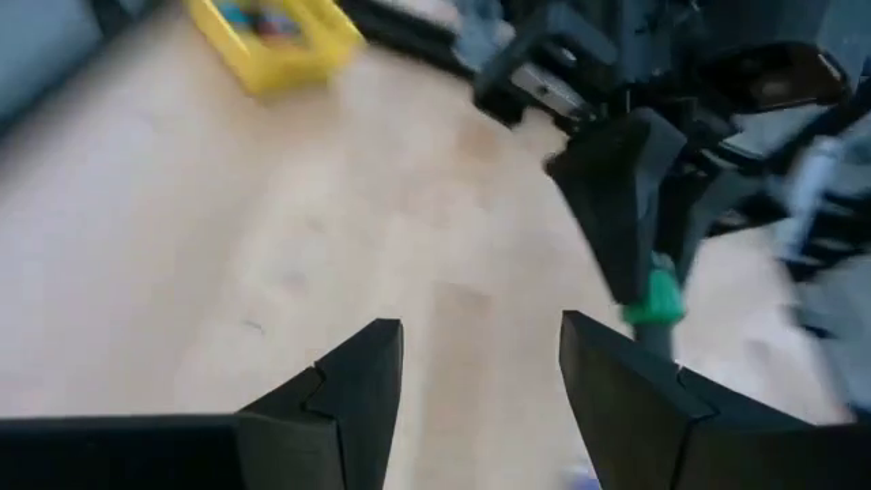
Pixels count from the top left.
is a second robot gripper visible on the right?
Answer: yes, it is
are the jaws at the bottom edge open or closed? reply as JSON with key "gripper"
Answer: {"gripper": "open"}
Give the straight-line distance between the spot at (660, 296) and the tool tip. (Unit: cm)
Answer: 10.5 centimeters
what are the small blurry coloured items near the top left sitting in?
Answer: a yellow bin
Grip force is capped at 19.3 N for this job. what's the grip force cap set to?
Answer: The grip force cap is 19.3 N.
